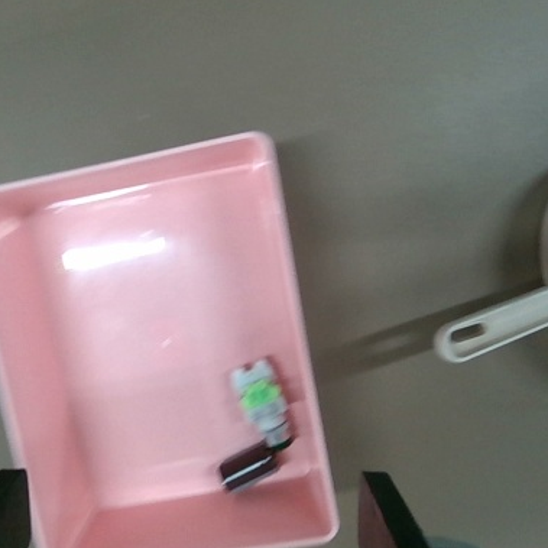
Prompt: How far in the gripper's pointing direction does the dustpan handle lie beyond the fingertips?
Response: 28.4 cm.

Prompt: Which direction, left or right, aligns the end effector with the dustpan handle?
Response: Right.

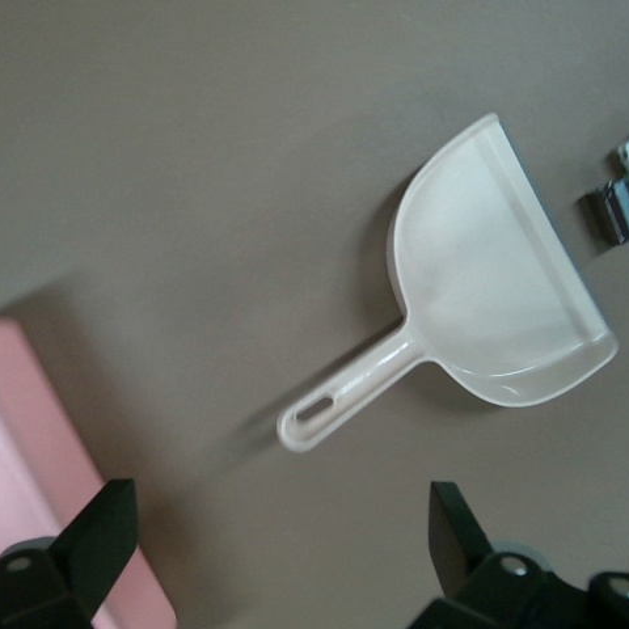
Prompt: How far in the gripper's pointing direction does the handle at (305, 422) lie beyond the fingertips?
Response: 21.0 cm.

